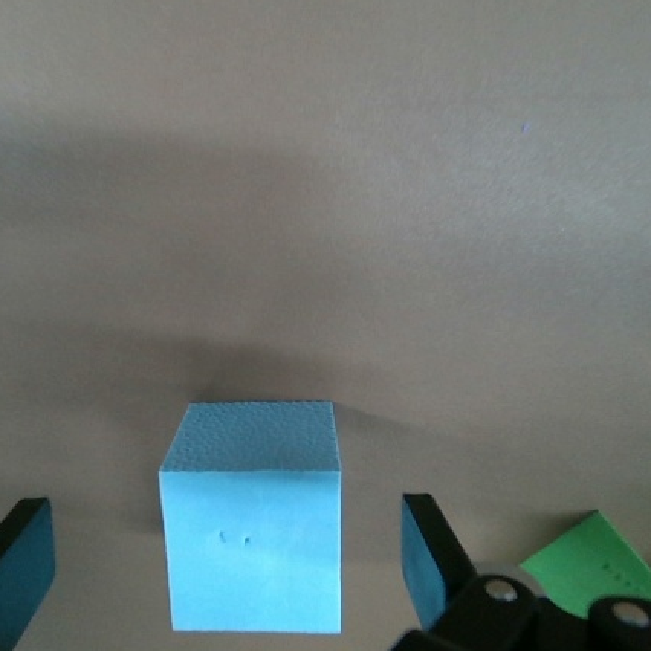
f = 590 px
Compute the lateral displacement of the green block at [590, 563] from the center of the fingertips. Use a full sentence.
The left-right offset of the green block at [590, 563] with respect to the end effector is 5.5 inches right.
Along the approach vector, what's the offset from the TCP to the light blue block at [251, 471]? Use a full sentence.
Projected onto the approach axis, the distance from the fingertips to the light blue block at [251, 471] comes to 1.2 inches.
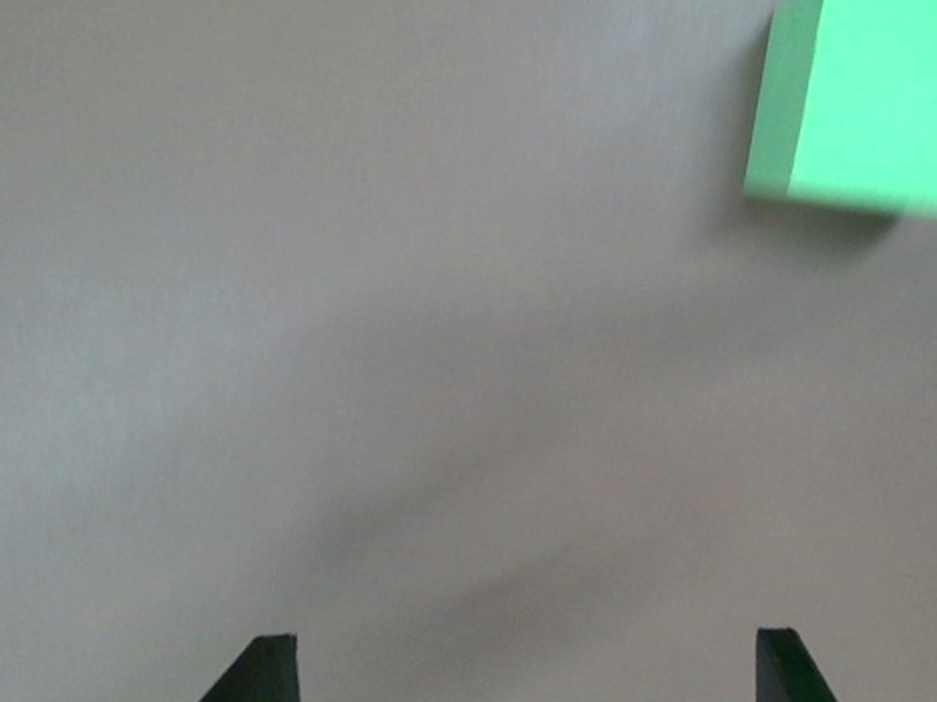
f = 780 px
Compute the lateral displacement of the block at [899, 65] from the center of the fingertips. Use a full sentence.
The left-right offset of the block at [899, 65] with respect to the end effector is 4.0 inches right.
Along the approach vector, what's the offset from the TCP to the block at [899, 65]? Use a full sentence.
Projected onto the approach axis, the distance from the fingertips to the block at [899, 65] comes to 2.6 inches.
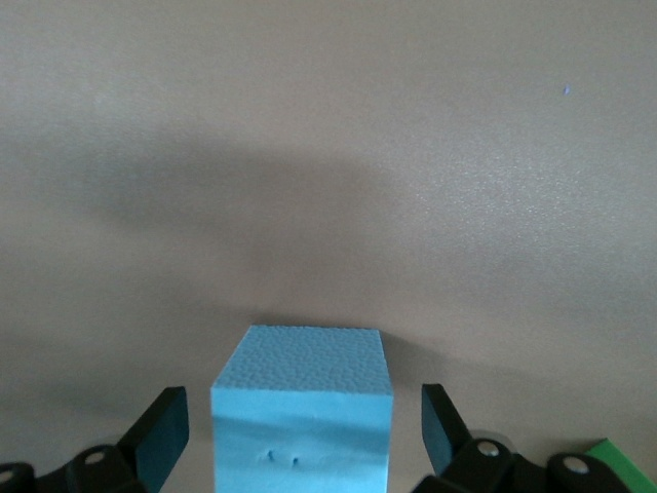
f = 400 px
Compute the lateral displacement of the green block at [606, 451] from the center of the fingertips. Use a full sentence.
The left-right offset of the green block at [606, 451] with respect to the end effector is 5.5 inches right.
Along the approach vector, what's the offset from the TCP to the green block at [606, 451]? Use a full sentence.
Projected onto the approach axis, the distance from the fingertips to the green block at [606, 451] comes to 0.6 inches.
